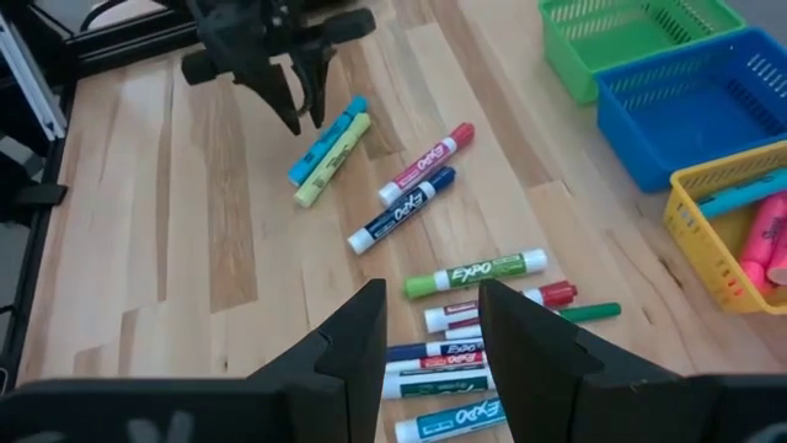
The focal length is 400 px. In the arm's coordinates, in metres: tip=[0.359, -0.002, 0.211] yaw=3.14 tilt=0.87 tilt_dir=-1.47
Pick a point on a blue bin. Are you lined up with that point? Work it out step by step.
Blue bin: pixel (692, 102)
Spot straight below the gripper: (446, 386)
Gap right in the image ≈ 0.258 m
Gap up in the image ≈ 0.256 m
Image right, in the arm's axes = (cos(yaw), sin(yaw)) = (cos(3.14), sin(3.14)) = (-1.000, 0.002)
Image up, in the arm's axes = (-sin(yaw), cos(yaw)) = (-0.002, -1.000)
Move = gap right × image right + gap up × image up = 0.258 × (-1.000, 0.002) + 0.256 × (-0.002, -1.000) = (-0.259, -0.255) m
Target = tip + move = (0.359, -0.002) + (-0.259, -0.255) = (0.100, -0.257) m
Length of the move = √((-0.259)² + (-0.255)²) = 0.363 m
Lined up (within 0.02 m)? 0.363 ≥ 0.02, so no
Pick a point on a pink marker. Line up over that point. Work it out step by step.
Pink marker: pixel (455, 142)
Spot straight below the gripper: (446, 386)
Gap right in the image ≈ 0.023 m
Gap up in the image ≈ 0.226 m
Image right, in the arm's axes = (cos(yaw), sin(yaw)) = (cos(3.14), sin(3.14)) = (-1.000, 0.002)
Image up, in the arm's axes = (-sin(yaw), cos(yaw)) = (-0.002, -1.000)
Move = gap right × image right + gap up × image up = 0.023 × (-1.000, 0.002) + 0.226 × (-0.002, -1.000) = (-0.023, -0.226) m
Target = tip + move = (0.359, -0.002) + (-0.023, -0.226) = (0.336, -0.228) m
Length of the move = √((-0.023)² + (-0.226)²) = 0.227 m
Lined up before moving (within 0.02 m)? 0.227 ≥ 0.02, so no
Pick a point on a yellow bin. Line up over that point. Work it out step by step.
Yellow bin: pixel (708, 239)
Spot straight below the gripper: (446, 386)
Gap right in the image ≈ 0.192 m
Gap up in the image ≈ 0.090 m
Image right, in the arm's axes = (cos(yaw), sin(yaw)) = (cos(3.14), sin(3.14)) = (-1.000, 0.002)
Image up, in the arm's axes = (-sin(yaw), cos(yaw)) = (-0.002, -1.000)
Move = gap right × image right + gap up × image up = 0.192 × (-1.000, 0.002) + 0.090 × (-0.002, -1.000) = (-0.192, -0.090) m
Target = tip + move = (0.359, -0.002) + (-0.192, -0.090) = (0.167, -0.092) m
Length of the move = √((-0.192)² + (-0.090)²) = 0.212 m
Lined up before moving (within 0.02 m)? 0.212 ≥ 0.02, so no
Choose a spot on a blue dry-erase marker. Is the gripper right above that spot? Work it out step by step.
Blue dry-erase marker: pixel (308, 164)
Spot straight below the gripper: (446, 386)
Gap right in the image ≈ -0.126 m
Gap up in the image ≈ 0.213 m
Image right, in the arm's axes = (cos(yaw), sin(yaw)) = (cos(3.14), sin(3.14)) = (-1.000, 0.002)
Image up, in the arm's axes = (-sin(yaw), cos(yaw)) = (-0.002, -1.000)
Move = gap right × image right + gap up × image up = -0.126 × (-1.000, 0.002) + 0.213 × (-0.002, -1.000) = (0.126, -0.213) m
Target = tip + move = (0.359, -0.002) + (0.126, -0.213) = (0.485, -0.215) m
Length of the move = √(0.126² + (-0.213)²) = 0.247 m
Lined up (within 0.02 m)? 0.247 ≥ 0.02, so no
